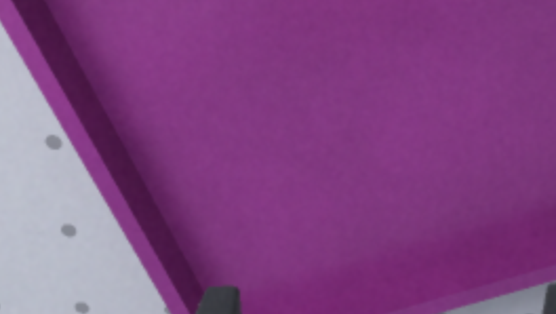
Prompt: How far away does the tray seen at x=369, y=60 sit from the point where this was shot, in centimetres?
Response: 20.1

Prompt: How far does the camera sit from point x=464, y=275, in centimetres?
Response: 21.8

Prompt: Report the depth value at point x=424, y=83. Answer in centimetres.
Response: 20.3

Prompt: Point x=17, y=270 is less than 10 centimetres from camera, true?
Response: no

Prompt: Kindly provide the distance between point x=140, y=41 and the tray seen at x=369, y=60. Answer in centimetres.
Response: 6.5

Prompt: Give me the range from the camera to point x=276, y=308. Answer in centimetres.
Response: 23.9

